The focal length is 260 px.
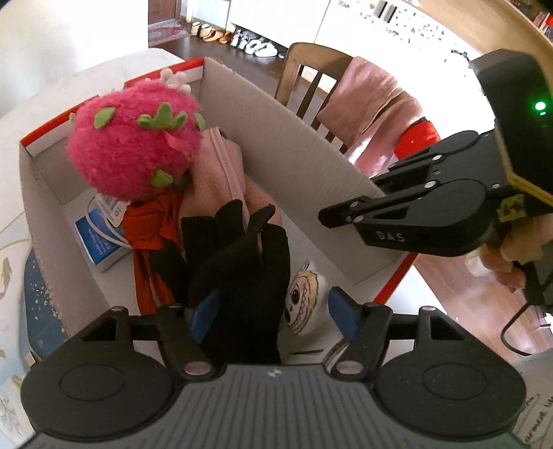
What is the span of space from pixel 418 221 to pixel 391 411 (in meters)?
0.09

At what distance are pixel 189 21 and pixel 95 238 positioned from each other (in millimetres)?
3029

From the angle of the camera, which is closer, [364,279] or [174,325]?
[174,325]

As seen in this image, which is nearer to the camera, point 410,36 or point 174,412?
point 174,412

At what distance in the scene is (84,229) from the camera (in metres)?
0.19

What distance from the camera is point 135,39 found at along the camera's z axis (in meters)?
0.85

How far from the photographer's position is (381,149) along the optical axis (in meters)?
0.53

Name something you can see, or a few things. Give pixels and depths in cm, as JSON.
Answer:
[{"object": "orange cloth", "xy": [148, 225], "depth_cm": 17.5}, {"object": "pink fleece garment", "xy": [214, 186], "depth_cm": 19.1}, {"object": "blue packet", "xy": [96, 241], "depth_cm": 18.8}, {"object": "black glove", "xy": [241, 277], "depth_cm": 16.5}, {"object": "pink strawberry plush", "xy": [135, 142], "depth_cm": 12.2}, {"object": "open cardboard box", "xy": [283, 138], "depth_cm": 21.7}]

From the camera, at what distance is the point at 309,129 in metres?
0.19

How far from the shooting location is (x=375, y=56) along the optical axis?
4.363 ft

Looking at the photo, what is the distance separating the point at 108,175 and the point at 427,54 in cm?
173.6

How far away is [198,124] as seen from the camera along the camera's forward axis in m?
0.16

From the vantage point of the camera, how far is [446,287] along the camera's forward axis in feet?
4.06

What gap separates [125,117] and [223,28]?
269.2 cm

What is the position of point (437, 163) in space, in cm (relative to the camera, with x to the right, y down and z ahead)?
(10.7, -4.4, 14.2)

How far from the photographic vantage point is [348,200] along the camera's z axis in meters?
0.20

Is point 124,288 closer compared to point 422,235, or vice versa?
point 422,235

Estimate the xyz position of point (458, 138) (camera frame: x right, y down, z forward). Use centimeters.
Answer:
(13.5, -6.7, 14.6)
